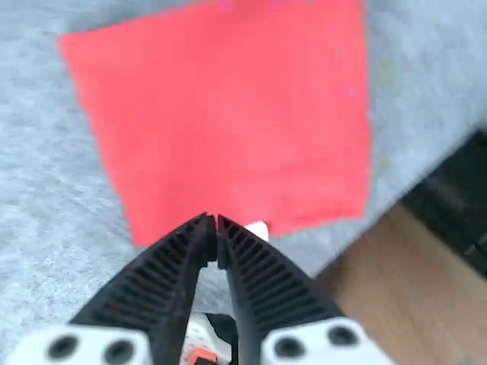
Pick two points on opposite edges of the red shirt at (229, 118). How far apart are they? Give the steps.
Physical size: about 18.2 cm
Opposite edges: (94, 130), (368, 107)
Size in the image = sqrt((368 - 94)^2 + (130 - 107)^2) = 275 px
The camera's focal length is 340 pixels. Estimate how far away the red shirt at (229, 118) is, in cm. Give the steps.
Depth = focal length * physical size / size in the image = 340 * 18.2 / 275 = 22.5 cm
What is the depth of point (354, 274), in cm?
37.5
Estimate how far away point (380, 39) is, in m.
0.214
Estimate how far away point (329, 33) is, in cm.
21.0
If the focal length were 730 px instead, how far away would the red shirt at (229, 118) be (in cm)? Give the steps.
Depth = focal length * physical size / size in the image = 730 * 18.2 / 275 = 48.3 cm
